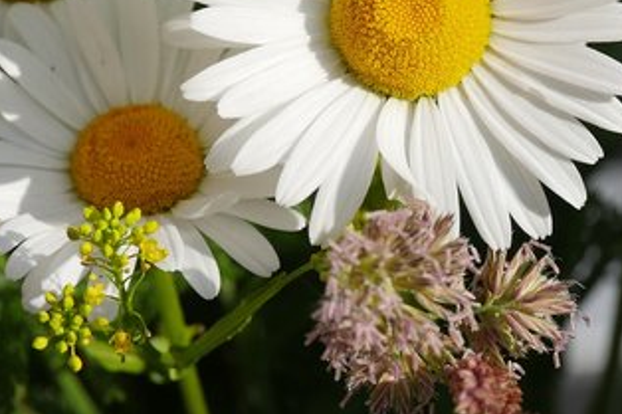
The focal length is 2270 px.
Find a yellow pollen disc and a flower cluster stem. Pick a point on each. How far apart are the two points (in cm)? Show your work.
Yellow pollen disc: at (411, 16), depth ≈ 23.3 cm
Flower cluster stem: at (240, 315), depth ≈ 22.4 cm
Gap across the image ≈ 3.4 cm
Depth gap = 23.3 - 22.4 = 0.9 cm
Straight-line distance = sqrt(gap across the image^2 + depth gap^2) = sqrt(3.4^2 + 0.9^2) = 3.5 cm
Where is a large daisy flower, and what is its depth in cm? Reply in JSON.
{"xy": [413, 12], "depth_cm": 23.3}
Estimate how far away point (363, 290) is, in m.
0.207
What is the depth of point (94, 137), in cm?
24.5
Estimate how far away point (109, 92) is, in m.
0.248
